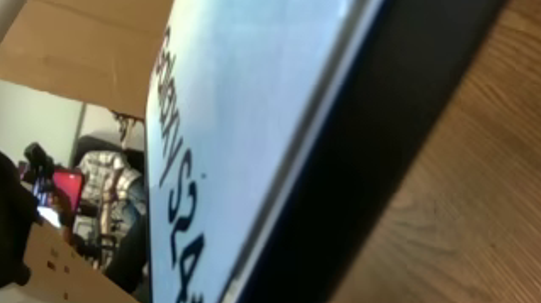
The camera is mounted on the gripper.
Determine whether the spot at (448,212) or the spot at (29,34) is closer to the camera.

spot at (448,212)

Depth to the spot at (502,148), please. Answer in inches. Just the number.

15.6

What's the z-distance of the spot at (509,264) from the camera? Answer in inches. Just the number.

14.4

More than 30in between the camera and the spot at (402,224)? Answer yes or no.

no

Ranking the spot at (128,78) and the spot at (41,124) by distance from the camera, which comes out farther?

spot at (41,124)

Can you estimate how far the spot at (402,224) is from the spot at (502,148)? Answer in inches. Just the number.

4.4

